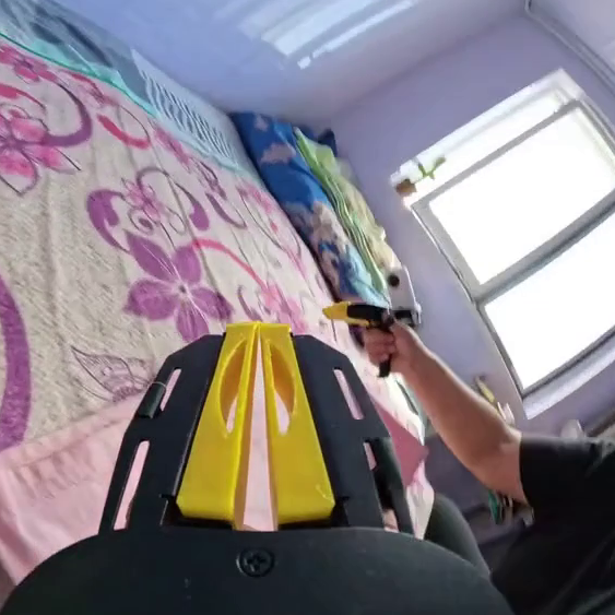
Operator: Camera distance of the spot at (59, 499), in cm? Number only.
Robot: 10.9
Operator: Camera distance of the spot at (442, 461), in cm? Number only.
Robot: 157.5
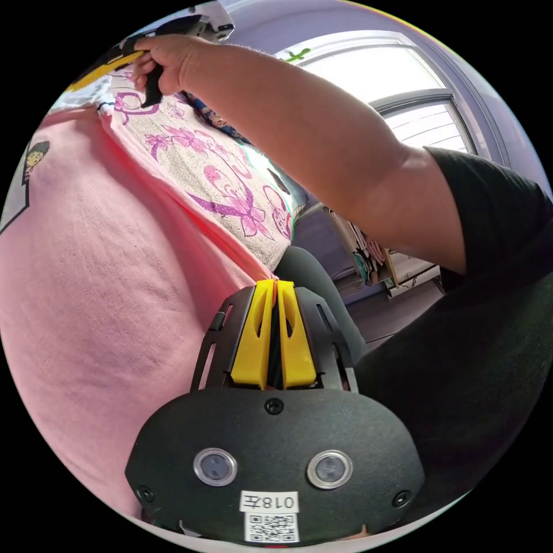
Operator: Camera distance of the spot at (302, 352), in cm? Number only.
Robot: 7.2
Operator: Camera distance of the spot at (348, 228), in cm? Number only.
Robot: 78.3
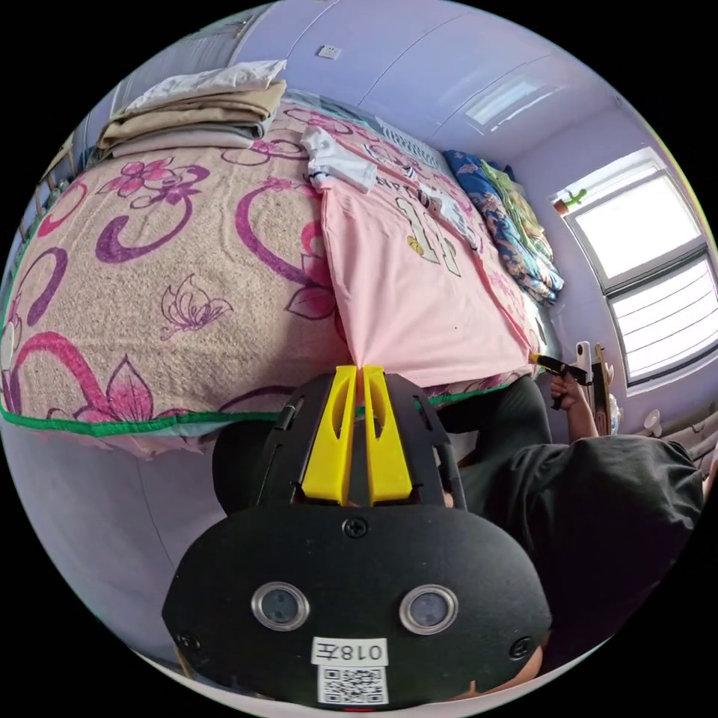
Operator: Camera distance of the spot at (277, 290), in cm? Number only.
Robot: 21.5
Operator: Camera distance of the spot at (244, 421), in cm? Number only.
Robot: 20.6
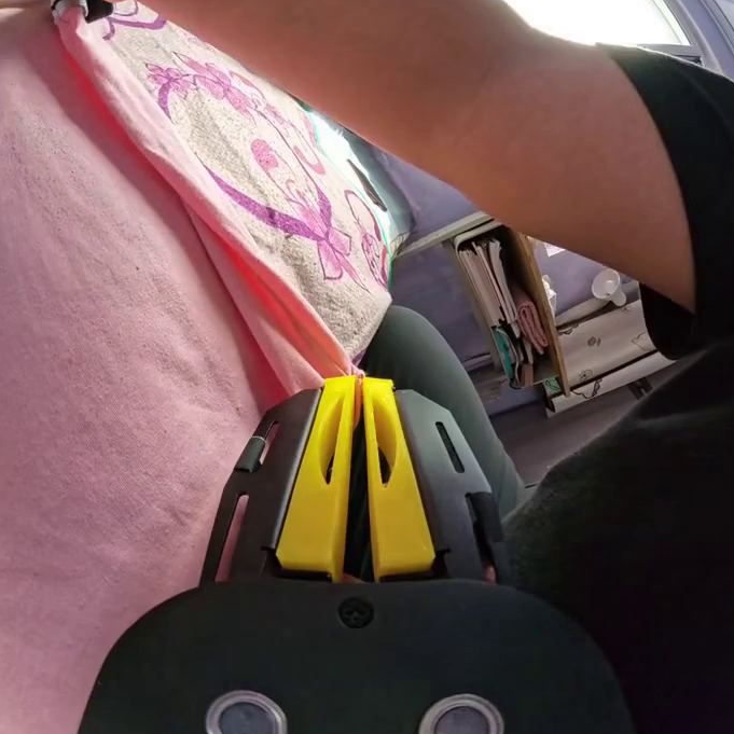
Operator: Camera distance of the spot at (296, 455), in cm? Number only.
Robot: 8.5
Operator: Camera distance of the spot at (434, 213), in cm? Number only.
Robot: 113.1
